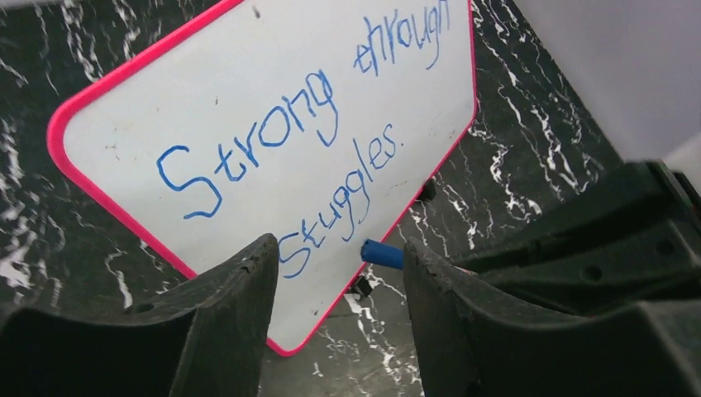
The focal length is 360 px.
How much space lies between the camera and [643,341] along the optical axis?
34 mm

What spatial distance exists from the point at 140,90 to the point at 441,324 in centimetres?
18.7

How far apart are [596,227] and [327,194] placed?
20.5 cm

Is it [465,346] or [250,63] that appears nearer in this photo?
[465,346]

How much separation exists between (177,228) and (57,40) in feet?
1.36

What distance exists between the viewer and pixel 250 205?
26.5 centimetres

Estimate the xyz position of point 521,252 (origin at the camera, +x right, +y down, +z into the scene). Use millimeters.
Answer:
(108, 31, 216)

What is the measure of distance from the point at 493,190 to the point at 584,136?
222 mm

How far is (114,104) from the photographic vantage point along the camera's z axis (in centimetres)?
18.0

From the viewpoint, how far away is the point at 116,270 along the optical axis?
0.38m

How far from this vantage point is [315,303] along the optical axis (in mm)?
364

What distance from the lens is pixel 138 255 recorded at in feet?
1.28

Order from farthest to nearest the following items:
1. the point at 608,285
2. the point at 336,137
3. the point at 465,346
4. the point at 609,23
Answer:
the point at 609,23 → the point at 336,137 → the point at 608,285 → the point at 465,346

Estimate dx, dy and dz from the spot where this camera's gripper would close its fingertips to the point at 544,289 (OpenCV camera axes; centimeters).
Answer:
(11.6, 3.2, 5.1)

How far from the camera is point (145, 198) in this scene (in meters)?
0.21

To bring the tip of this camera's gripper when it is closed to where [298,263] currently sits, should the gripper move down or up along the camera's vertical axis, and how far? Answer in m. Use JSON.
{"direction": "down", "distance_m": 0.038}

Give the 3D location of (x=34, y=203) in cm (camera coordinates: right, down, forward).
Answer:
(-33.9, 0.2, 38.6)

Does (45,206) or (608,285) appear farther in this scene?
(45,206)

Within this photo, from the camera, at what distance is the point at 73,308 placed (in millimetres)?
361

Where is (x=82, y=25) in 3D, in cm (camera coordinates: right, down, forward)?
(-34.9, -23.6, 47.1)

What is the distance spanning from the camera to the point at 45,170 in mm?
400

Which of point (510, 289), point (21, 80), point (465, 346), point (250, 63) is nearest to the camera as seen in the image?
point (465, 346)

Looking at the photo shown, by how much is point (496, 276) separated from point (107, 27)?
1.848ft

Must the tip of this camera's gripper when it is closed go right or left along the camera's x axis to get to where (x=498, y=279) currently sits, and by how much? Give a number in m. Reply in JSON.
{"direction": "right", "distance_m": 0.093}

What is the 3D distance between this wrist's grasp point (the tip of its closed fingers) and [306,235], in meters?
0.18

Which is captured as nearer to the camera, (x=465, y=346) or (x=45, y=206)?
(x=465, y=346)
